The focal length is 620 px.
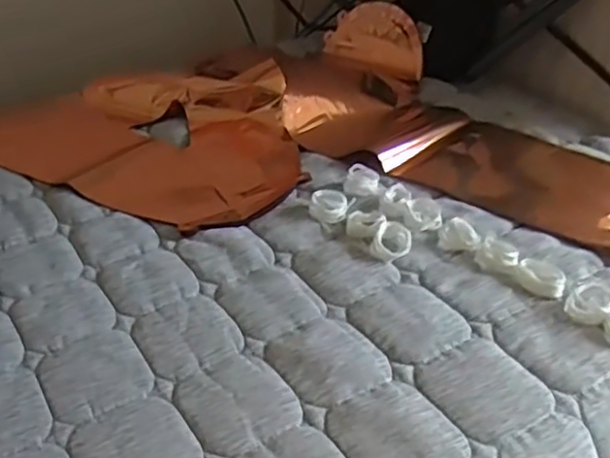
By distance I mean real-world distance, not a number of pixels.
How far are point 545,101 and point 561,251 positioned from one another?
23.6 centimetres

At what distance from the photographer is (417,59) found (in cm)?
69.5

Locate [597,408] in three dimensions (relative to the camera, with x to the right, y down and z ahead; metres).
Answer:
(0.167, 0.104, 0.380)

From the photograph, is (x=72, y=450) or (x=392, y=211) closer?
(x=72, y=450)

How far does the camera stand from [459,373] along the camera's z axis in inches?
15.27

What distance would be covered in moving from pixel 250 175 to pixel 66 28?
1.424 ft

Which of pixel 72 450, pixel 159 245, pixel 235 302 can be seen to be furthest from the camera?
pixel 159 245

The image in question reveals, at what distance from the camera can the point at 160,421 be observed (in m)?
0.351

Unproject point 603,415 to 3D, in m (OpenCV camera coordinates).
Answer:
(0.170, 0.108, 0.380)

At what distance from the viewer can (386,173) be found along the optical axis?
55.9cm

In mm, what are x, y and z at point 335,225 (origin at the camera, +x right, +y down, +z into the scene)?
(23, -2, 501)

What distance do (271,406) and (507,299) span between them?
0.183 m

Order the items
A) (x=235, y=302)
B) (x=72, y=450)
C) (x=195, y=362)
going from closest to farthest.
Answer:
(x=72, y=450)
(x=195, y=362)
(x=235, y=302)

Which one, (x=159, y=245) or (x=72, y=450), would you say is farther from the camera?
(x=159, y=245)

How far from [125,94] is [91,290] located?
0.276m

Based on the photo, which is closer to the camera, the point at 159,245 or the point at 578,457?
the point at 578,457

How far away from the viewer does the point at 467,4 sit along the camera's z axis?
678mm

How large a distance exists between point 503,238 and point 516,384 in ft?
0.488

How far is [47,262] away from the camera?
45.6 cm

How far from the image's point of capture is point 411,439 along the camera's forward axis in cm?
34.8

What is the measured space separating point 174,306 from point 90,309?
0.059 m

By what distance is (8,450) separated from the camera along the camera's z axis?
1.075 feet

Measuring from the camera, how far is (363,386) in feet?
1.237
